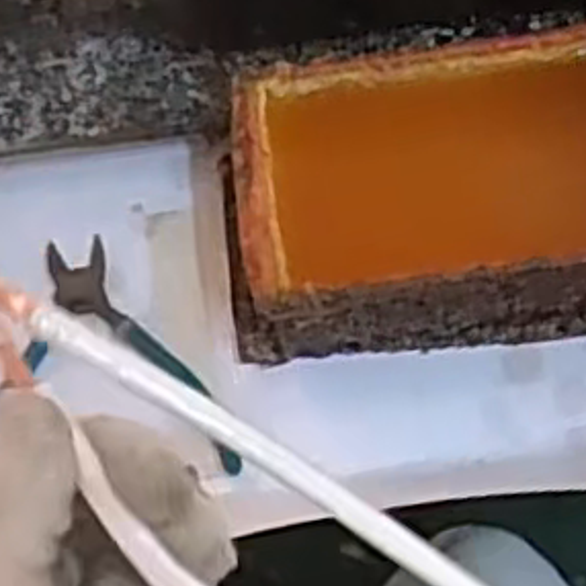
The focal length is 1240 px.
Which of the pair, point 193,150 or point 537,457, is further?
point 193,150

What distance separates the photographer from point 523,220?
598 mm

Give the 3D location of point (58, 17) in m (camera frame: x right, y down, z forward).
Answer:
(-0.135, -0.159, 0.714)

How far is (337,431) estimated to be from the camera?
583 mm

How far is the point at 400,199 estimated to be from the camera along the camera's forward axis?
0.611 meters

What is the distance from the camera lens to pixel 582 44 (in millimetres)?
590

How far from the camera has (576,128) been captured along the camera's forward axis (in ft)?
1.901

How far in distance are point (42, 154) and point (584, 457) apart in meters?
0.321

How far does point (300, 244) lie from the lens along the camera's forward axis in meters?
0.618

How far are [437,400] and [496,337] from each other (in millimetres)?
41

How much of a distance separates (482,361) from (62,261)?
216mm

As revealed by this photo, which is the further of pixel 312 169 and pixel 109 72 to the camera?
pixel 109 72

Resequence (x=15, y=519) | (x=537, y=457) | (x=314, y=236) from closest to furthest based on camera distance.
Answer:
(x=15, y=519) < (x=537, y=457) < (x=314, y=236)

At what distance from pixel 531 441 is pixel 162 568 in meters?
0.294

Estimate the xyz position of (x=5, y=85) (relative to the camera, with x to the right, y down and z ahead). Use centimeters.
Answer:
(-15.9, -11.5, 69.0)

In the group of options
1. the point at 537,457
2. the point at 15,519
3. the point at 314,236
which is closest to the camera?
the point at 15,519

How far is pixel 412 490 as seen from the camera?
0.567 metres

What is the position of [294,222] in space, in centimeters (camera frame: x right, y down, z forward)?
(0.1, -3.5, 61.7)

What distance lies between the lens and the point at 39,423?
304 millimetres

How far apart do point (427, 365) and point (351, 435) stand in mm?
50

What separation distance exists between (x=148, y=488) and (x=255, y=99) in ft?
1.059

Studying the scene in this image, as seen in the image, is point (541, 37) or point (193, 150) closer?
point (541, 37)

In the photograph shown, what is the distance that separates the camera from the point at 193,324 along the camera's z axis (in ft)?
1.997
